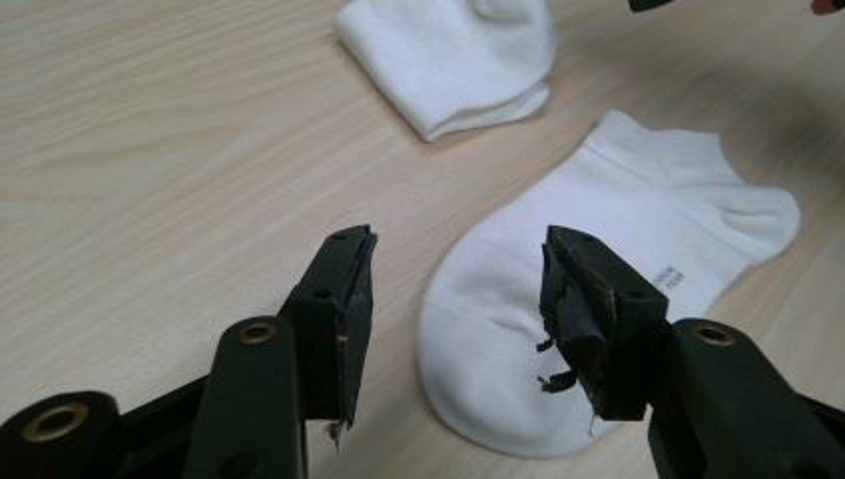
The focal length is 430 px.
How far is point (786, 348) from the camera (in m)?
0.163
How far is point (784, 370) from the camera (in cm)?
15.8
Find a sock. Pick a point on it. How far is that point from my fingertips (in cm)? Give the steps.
Where the fingertips would meet: pixel (459, 268), depth ≈ 11.4 cm
Sock: pixel (455, 54), depth ≈ 20.2 cm
Ahead = object depth − fingertip depth = 20.2 − 11.4 = 8.8 cm
Right of the fingertips ≈ 0.6 cm
Down from the fingertips ≈ -9.4 cm
Distance = √(ahead² + right² + down²) = √(8.8² + 0.6² + (-9.4)²) = 12.9 cm
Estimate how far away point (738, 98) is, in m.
0.245
